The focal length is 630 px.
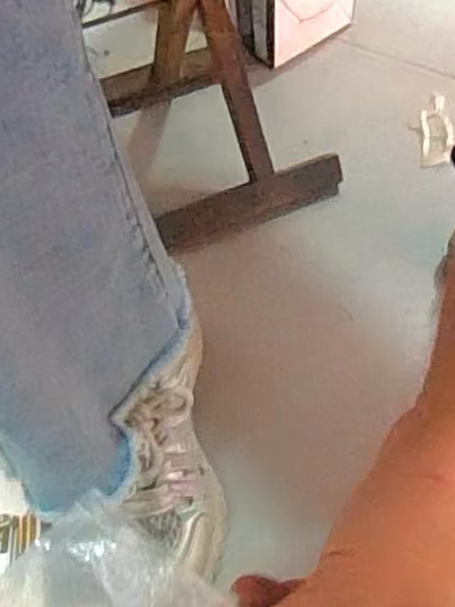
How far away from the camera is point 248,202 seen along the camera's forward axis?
60.8cm

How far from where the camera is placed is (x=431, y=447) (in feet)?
0.55

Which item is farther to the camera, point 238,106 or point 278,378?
point 238,106

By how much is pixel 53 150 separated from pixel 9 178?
1.9 centimetres

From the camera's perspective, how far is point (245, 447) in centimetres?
48.7

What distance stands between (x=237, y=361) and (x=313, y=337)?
7.2 cm

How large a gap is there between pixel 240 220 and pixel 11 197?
1.321 feet

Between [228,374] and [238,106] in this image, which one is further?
[238,106]

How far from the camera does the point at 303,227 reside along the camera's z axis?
61.2 cm

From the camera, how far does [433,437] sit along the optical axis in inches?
6.66

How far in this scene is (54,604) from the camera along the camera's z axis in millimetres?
205

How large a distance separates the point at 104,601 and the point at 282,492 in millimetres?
282

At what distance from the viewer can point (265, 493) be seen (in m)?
0.47

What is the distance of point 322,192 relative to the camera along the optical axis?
0.62 metres

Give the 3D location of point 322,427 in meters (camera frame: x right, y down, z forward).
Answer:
(0.077, 0.102, 0.500)

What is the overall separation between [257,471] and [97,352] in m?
0.24

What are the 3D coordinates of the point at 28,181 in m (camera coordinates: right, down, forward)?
(-0.062, -0.037, 0.215)

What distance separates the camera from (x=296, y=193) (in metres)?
0.62

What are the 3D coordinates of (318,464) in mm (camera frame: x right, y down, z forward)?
(72, 128, 481)

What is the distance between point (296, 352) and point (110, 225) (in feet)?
0.99
